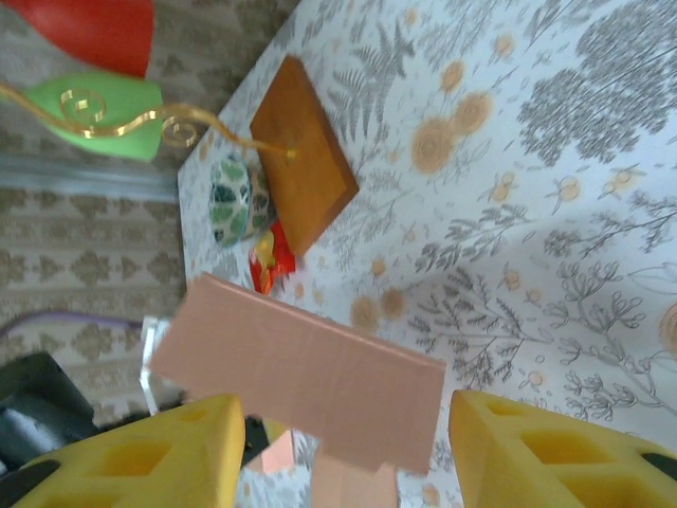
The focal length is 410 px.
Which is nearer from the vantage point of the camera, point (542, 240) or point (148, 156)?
point (542, 240)

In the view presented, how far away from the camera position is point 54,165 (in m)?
0.771

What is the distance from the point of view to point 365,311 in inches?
16.01

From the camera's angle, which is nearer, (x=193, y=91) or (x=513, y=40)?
(x=513, y=40)

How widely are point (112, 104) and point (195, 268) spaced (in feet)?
1.429

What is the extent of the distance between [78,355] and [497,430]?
855 mm

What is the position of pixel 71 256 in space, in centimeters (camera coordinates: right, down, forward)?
(-51.6, 0.6, 78.1)

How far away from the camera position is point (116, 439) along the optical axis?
0.070 m

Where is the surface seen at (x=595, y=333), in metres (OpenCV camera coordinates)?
(0.153, 0.048, 0.246)

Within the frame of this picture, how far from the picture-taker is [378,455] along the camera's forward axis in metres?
0.132

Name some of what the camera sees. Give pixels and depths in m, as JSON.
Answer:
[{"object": "red-yellow packet", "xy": [270, 259], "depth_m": 0.501}]

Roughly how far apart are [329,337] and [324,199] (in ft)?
0.979

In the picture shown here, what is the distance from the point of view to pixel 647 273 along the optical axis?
0.741ft

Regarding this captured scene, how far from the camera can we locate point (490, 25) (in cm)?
30.3

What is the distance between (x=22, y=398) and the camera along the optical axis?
0.260 meters

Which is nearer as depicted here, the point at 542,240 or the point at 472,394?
the point at 472,394

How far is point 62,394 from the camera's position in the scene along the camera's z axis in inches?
11.13

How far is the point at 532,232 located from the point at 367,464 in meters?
0.207
